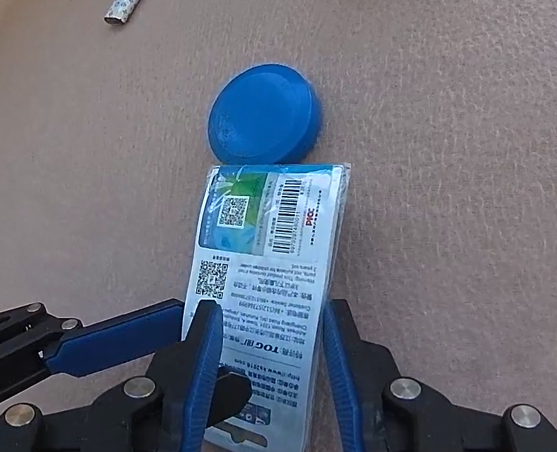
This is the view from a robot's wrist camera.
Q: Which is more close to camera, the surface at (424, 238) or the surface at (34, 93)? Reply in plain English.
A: The surface at (424, 238) is closer to the camera.
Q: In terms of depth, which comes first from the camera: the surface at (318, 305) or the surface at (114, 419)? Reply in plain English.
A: The nearer one is the surface at (114, 419).
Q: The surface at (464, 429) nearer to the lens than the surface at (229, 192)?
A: yes
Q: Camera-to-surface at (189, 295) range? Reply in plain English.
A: Around 14.8 cm.
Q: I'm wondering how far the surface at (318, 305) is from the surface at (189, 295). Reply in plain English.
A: About 5.2 cm.
